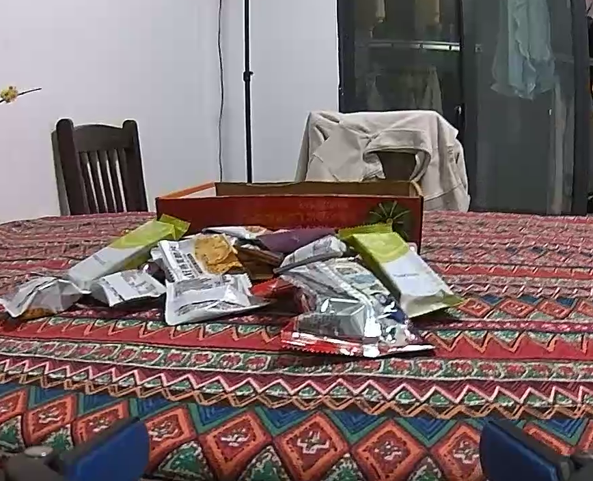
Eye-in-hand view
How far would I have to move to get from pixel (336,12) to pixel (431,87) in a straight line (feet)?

1.9

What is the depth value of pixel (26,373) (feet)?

0.9

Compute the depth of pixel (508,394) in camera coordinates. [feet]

0.8

